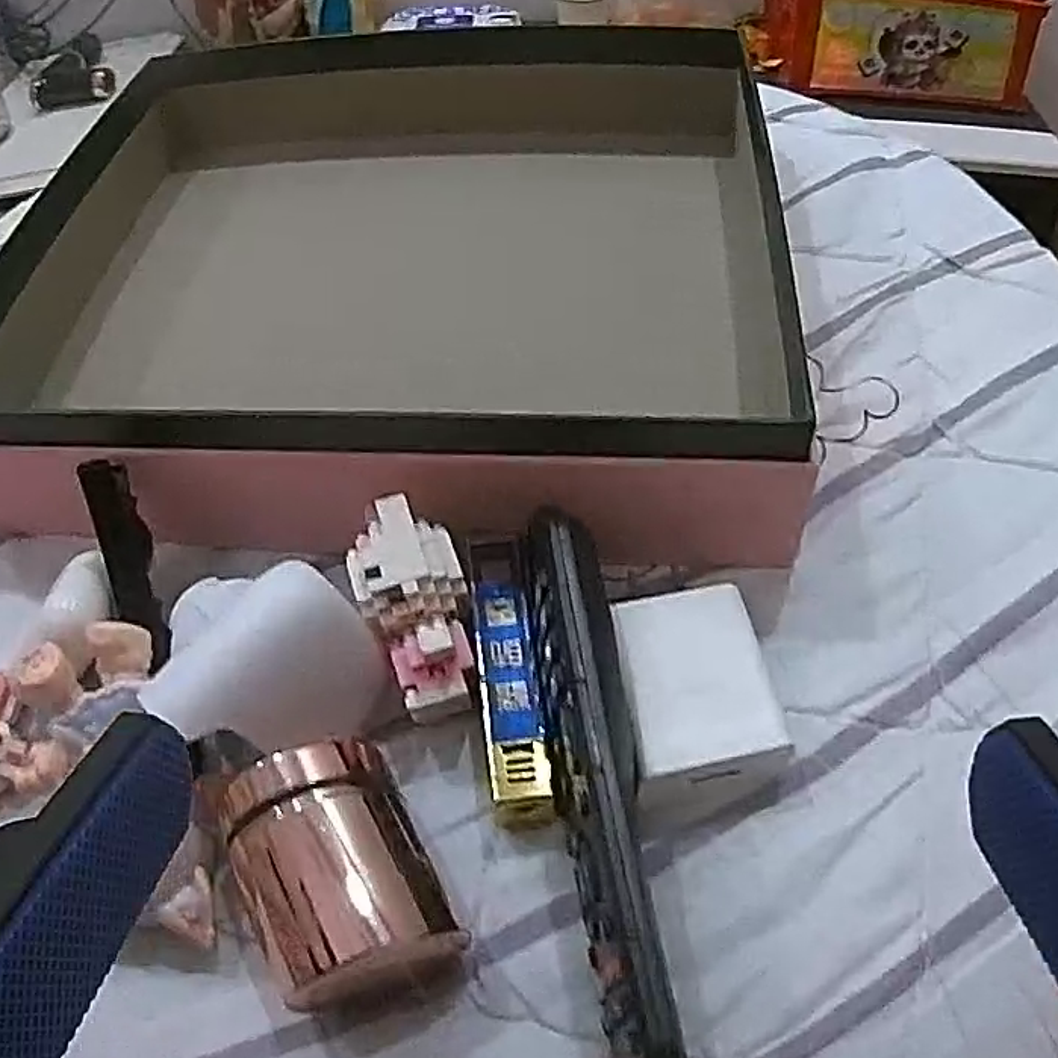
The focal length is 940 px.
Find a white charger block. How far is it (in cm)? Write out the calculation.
Position in the image: (687, 651)
Edges: (690, 589), (718, 807)
Span in the image = √((718 − 690)² + (807 − 589)²) = 220 px
True span ≈ 5.7 cm
Depth = focal length × true span / span in the image = 940 × 5.7 / 220 = 24.4 cm
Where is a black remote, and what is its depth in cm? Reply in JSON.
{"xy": [595, 746], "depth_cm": 19.6}
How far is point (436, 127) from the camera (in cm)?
41.3
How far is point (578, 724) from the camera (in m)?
0.200
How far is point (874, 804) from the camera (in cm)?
21.8
